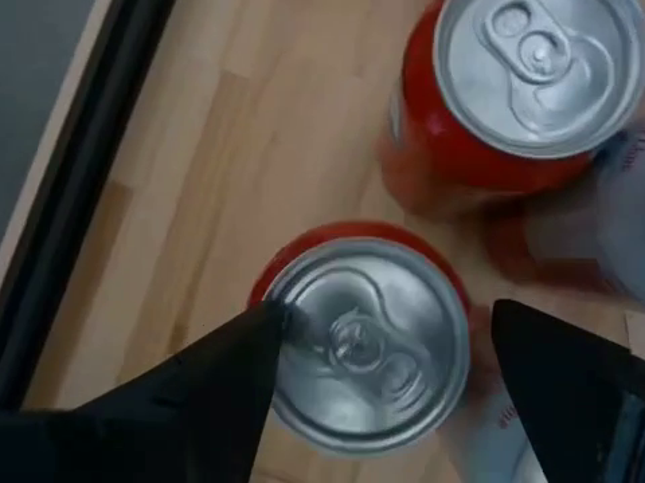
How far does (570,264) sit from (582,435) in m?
0.086

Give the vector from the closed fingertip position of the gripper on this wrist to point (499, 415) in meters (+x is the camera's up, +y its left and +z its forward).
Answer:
(-0.027, -0.033, 0.005)

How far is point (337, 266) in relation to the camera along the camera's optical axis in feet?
0.351

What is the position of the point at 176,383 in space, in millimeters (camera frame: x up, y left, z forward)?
(-21, 22, 66)

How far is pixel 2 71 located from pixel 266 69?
121.5cm

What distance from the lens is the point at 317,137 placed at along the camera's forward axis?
230 mm

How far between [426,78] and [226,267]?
0.153 meters

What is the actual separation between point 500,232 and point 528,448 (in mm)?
115

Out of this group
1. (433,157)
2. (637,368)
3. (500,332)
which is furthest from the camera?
(433,157)

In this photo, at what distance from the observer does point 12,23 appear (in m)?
1.112

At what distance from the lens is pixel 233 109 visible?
0.232m

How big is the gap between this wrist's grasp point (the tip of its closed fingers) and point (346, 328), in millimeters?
10

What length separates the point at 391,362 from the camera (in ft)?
0.345

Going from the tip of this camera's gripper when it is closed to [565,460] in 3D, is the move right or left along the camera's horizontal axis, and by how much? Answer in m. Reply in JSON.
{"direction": "right", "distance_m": 0.028}

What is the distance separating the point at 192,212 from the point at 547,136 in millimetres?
178

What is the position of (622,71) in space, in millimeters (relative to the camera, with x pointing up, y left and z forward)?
(42, -75, 105)

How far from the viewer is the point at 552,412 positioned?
0.078 metres

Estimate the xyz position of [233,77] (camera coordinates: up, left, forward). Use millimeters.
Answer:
(87, 47, 232)

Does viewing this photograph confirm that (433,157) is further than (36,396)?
No

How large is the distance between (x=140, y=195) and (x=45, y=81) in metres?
1.120

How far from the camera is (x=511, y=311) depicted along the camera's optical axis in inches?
3.75

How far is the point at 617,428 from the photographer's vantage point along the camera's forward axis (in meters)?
0.062

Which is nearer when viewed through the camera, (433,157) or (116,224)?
(433,157)

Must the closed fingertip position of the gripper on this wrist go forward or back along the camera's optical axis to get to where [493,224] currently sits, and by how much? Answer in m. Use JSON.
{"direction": "forward", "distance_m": 0.101}

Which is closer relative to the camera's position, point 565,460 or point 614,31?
point 565,460

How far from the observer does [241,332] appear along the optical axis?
0.279 feet

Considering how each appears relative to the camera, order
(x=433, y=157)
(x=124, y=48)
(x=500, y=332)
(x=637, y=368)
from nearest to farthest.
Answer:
(x=637, y=368)
(x=500, y=332)
(x=433, y=157)
(x=124, y=48)
